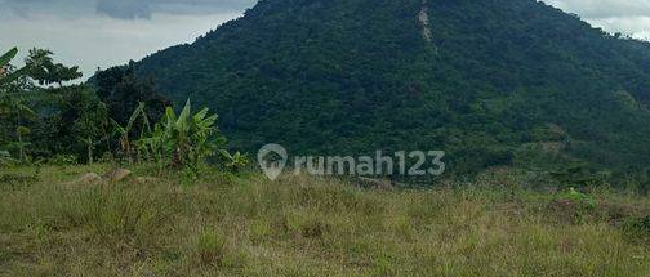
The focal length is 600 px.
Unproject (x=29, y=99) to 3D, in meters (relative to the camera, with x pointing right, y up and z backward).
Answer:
(-8.33, 1.08, -17.30)

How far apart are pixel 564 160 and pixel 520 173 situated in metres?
10.0

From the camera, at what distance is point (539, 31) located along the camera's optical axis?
7803cm

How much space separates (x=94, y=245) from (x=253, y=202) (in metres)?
2.26

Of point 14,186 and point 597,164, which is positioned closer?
point 14,186

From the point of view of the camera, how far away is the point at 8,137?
19584mm

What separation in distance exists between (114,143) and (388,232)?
15.0 meters

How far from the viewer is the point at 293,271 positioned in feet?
13.9

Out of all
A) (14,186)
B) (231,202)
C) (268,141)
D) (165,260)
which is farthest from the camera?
(268,141)

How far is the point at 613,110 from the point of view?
203ft

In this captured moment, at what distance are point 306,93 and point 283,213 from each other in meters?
46.2

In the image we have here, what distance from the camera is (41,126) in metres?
19.5

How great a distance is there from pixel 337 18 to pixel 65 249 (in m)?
65.5

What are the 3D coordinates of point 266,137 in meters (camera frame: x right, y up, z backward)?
(-4.11, 0.08, -42.38)

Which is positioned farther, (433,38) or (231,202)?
(433,38)

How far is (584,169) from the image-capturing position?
130 feet

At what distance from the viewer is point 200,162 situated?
954cm

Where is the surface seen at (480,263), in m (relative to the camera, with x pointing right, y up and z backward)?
(1.22, -0.98, -4.60)

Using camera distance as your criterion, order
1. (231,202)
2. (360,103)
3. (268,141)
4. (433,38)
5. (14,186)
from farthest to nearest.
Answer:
1. (433,38)
2. (360,103)
3. (268,141)
4. (14,186)
5. (231,202)

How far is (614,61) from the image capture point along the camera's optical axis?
77511 mm

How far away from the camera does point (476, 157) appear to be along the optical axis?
4239 centimetres

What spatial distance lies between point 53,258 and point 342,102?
47.3m

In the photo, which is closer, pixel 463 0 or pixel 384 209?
pixel 384 209
